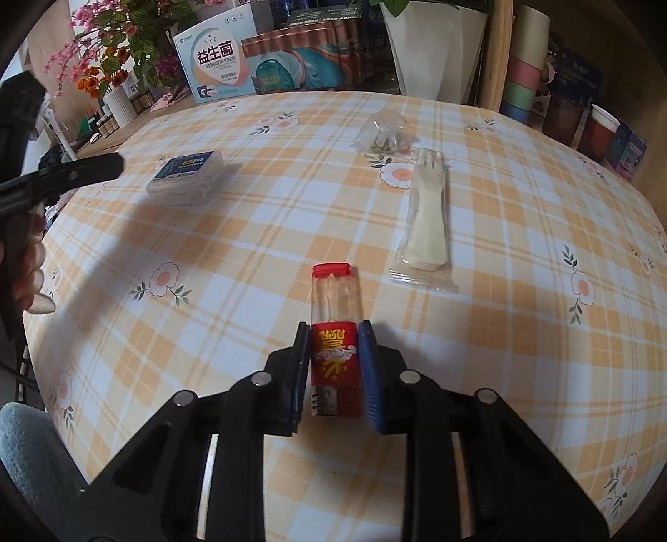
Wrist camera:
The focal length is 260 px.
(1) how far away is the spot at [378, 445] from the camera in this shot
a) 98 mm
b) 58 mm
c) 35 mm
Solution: a)
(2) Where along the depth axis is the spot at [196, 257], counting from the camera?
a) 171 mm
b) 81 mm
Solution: a)
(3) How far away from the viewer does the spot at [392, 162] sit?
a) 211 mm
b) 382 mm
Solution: a)
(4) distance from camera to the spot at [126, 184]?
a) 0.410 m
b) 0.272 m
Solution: b)
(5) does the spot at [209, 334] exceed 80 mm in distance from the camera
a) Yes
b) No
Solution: a)
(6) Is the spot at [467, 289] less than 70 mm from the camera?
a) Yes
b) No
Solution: b)
